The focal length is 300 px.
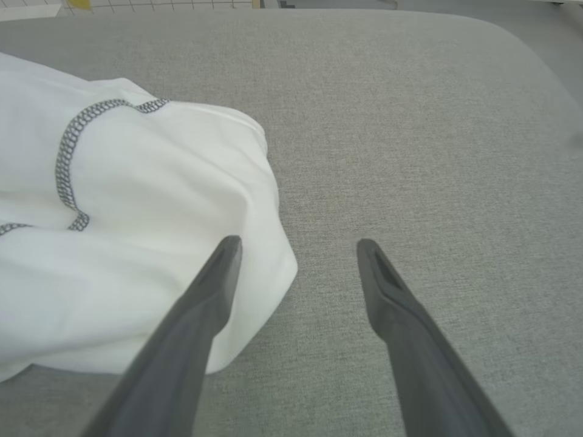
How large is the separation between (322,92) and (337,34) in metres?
0.093

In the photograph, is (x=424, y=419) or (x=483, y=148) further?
(x=483, y=148)

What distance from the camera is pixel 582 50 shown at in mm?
902

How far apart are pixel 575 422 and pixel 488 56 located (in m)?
0.313

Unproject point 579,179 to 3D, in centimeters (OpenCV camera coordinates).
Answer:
(22.8, -3.1, 23.1)

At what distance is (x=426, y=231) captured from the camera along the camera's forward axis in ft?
0.634

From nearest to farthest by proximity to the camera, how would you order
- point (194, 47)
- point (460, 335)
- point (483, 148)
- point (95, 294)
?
point (95, 294) < point (460, 335) < point (483, 148) < point (194, 47)

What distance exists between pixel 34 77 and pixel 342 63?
0.223 metres

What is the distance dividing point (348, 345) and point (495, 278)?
10.4cm

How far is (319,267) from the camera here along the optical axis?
0.174m

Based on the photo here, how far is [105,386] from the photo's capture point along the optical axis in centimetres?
14.0

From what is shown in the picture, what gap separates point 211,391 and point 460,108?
275 mm

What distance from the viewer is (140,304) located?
0.123m

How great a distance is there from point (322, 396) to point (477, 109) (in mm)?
255

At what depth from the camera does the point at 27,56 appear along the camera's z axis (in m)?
0.244

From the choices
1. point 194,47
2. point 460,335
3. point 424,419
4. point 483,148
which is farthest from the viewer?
point 194,47

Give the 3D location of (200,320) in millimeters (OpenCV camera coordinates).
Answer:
(-22, 25, 72)

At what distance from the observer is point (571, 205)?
217 mm

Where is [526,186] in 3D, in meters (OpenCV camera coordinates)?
(0.175, -0.024, 0.220)

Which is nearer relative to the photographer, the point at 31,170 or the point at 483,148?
the point at 31,170

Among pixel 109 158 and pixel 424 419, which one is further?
pixel 109 158

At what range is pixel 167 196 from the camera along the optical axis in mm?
128

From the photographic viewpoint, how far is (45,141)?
4.98 inches
